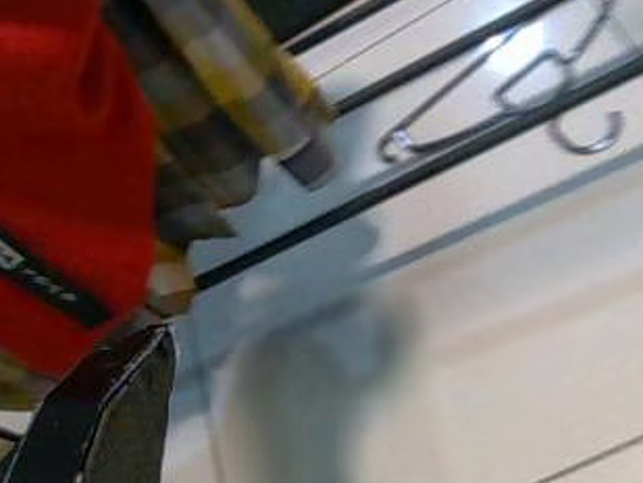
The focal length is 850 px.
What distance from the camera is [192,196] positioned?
83.8 cm

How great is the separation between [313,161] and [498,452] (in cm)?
33.3

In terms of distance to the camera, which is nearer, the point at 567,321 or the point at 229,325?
the point at 567,321

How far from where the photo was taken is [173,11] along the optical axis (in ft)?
2.209

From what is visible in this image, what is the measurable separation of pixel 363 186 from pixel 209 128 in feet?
0.823

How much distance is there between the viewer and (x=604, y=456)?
70.3 centimetres

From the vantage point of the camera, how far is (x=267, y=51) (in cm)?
77.2

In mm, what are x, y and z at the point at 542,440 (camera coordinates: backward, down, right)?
(-738, 175, 195)

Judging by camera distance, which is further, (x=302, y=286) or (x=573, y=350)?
(x=302, y=286)

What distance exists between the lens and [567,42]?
0.916 m

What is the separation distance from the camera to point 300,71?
827 mm

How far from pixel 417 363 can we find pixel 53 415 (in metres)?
0.771

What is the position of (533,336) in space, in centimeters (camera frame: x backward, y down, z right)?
(-78.7, 8.9, 19.9)

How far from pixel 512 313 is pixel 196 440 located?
0.379 metres

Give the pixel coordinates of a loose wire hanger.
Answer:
[510,88]

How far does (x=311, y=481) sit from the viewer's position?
844mm

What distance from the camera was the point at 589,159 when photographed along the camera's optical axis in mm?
838
